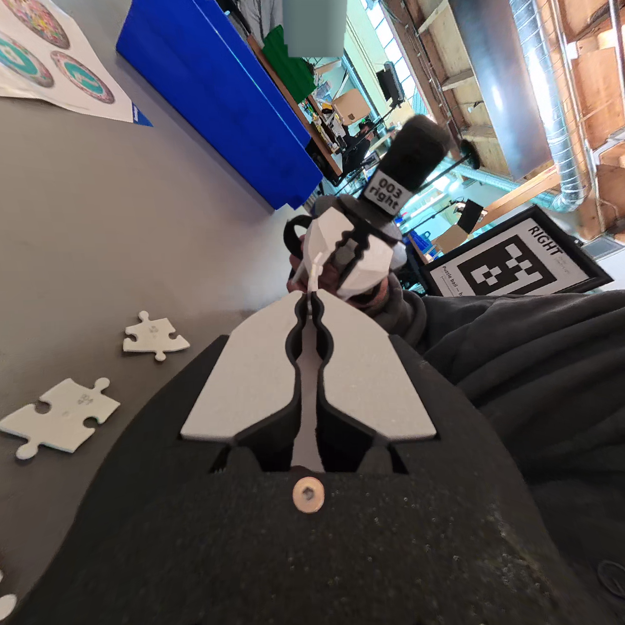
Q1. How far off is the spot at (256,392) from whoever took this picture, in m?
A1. 0.074 m

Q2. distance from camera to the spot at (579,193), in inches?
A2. 124.2 in

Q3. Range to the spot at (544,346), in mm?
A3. 311 mm

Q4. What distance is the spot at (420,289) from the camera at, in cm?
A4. 252.4 cm

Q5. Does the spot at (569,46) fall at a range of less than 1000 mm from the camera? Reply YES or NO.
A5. NO

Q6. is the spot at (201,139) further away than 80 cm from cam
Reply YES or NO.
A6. NO

